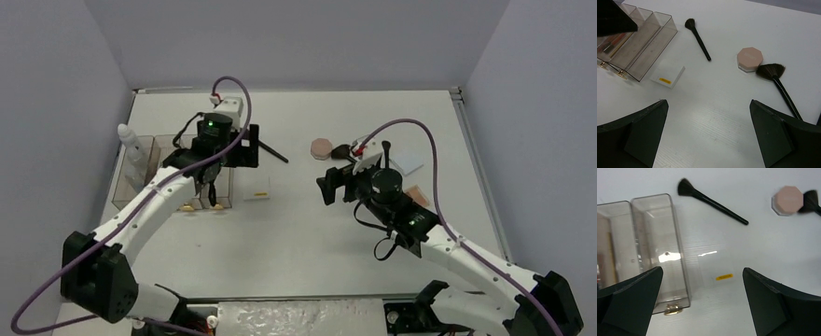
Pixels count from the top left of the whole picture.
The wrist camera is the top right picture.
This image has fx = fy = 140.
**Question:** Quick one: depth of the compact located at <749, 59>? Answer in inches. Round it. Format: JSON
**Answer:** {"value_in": 14}

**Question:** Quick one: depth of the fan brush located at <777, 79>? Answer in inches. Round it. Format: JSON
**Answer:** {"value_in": 13}

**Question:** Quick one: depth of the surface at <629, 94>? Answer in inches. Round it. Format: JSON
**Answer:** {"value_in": 15}

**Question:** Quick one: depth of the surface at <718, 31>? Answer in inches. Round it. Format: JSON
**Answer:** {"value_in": 18}

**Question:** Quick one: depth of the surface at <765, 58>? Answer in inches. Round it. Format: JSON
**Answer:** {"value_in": 15}

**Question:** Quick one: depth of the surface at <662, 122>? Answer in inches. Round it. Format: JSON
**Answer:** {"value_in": 5}

